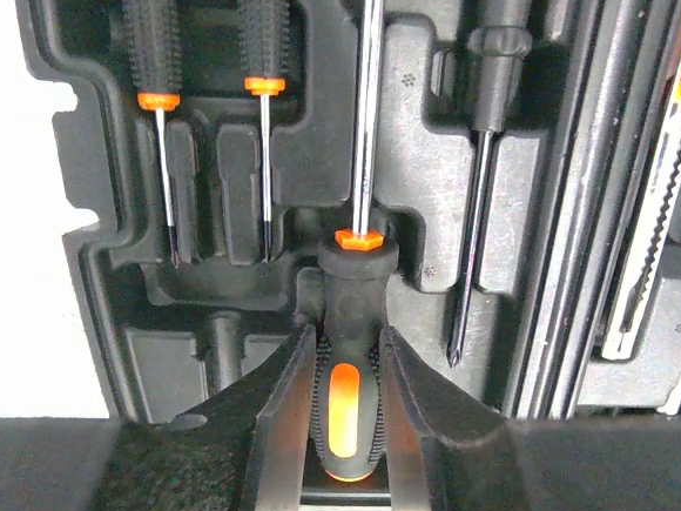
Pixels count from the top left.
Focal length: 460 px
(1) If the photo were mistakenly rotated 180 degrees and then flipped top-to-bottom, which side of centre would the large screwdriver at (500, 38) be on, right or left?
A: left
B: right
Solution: A
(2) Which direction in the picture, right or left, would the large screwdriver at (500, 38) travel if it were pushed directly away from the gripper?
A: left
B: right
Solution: B
